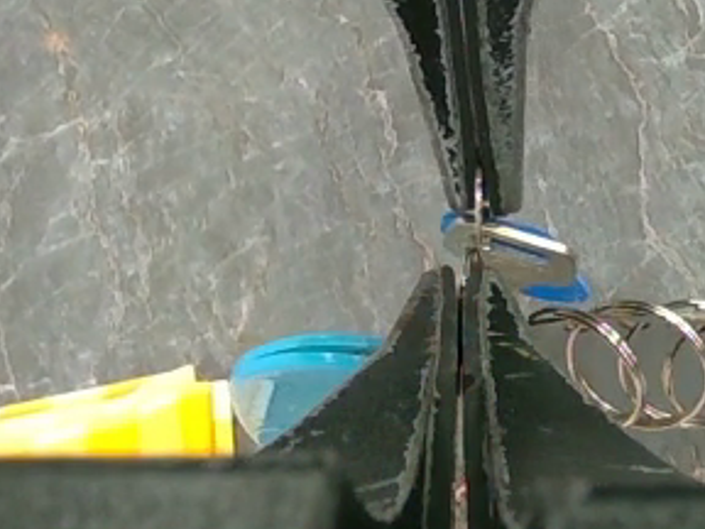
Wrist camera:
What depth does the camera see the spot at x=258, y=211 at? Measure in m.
About 0.447 m.
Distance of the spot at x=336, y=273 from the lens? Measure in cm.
About 41.8 cm from the camera.
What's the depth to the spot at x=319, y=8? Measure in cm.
47.7 cm or so.
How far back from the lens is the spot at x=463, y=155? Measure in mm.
149 mm from the camera.
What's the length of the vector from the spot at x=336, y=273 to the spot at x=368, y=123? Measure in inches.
It's about 2.9 in.
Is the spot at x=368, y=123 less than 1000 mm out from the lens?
yes
